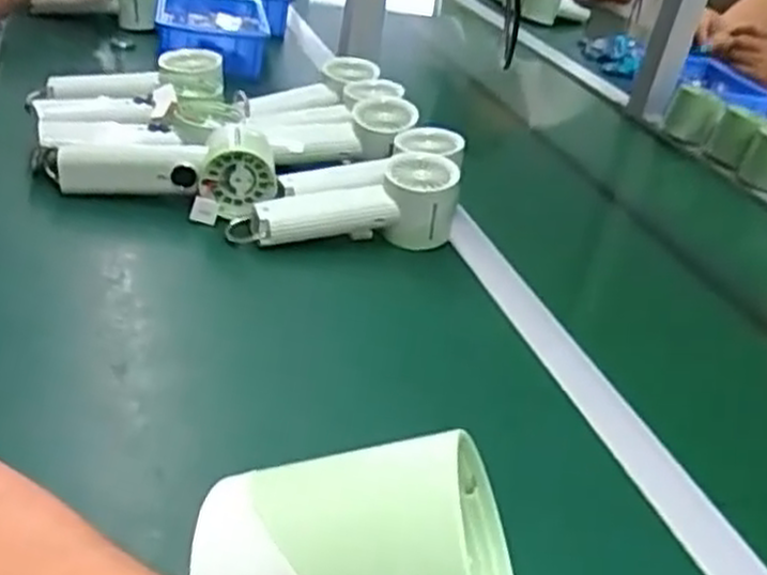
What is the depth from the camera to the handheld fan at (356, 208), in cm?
70.6
